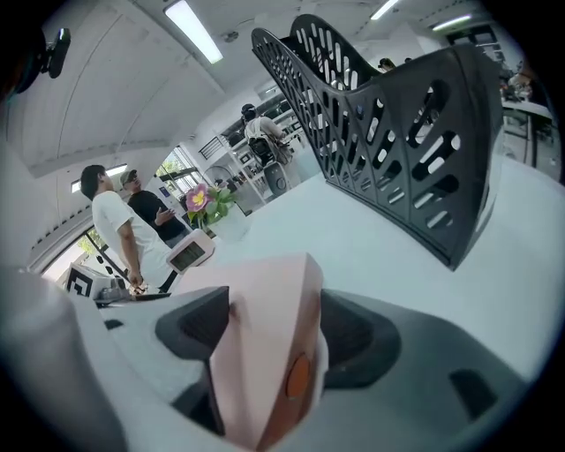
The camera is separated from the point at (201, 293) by 6.8 centimeters.
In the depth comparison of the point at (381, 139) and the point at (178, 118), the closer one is the point at (381, 139).
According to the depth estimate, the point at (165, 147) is 245.9 centimeters from the camera.
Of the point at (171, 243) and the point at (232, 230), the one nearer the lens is the point at (232, 230).
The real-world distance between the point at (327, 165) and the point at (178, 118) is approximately 372.5 centimeters.
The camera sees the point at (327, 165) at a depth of 20.8 centimeters.
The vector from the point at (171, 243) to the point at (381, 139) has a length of 163.5 centimeters.
